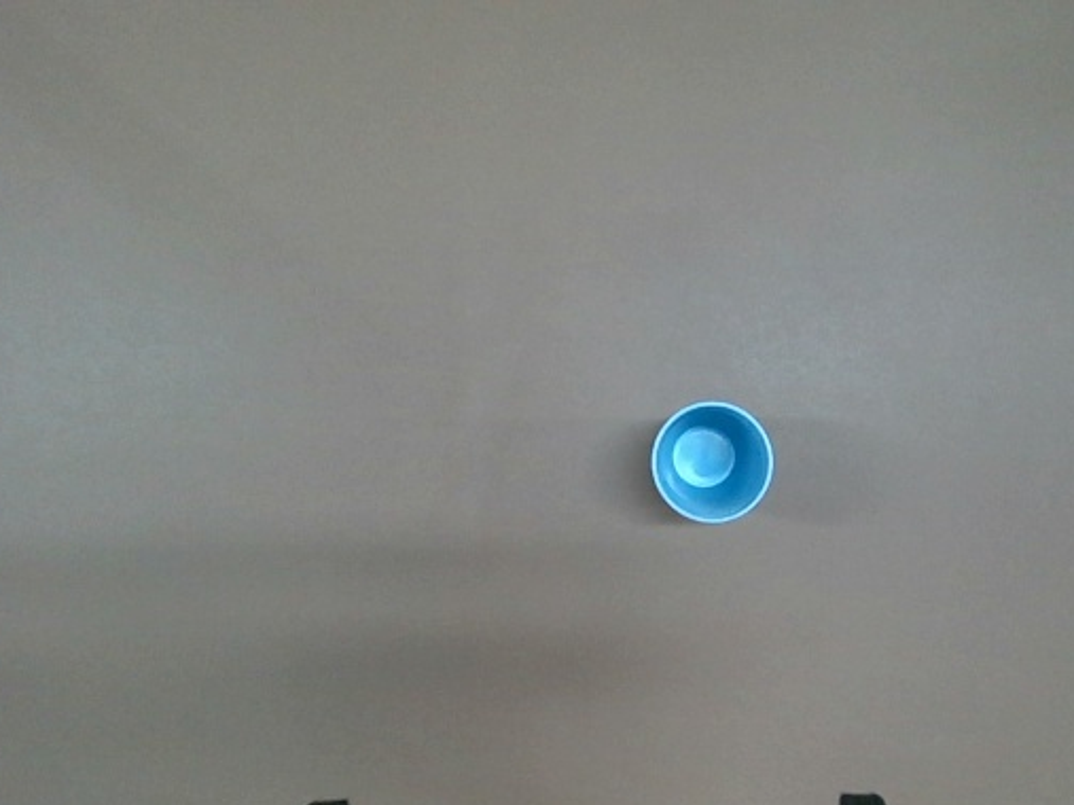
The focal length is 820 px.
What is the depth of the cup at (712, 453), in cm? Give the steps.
Real size ≈ 8.4 cm
Opposite edges: (712, 403), (712, 522)
Size in the image = 522 − 403 = 119 px
Distance from the camera = focal length × real size ÷ size in the image = 820 × 8.4 ÷ 119 = 57.9 cm
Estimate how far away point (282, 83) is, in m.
0.61
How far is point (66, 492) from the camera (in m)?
0.65
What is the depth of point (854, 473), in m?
0.64
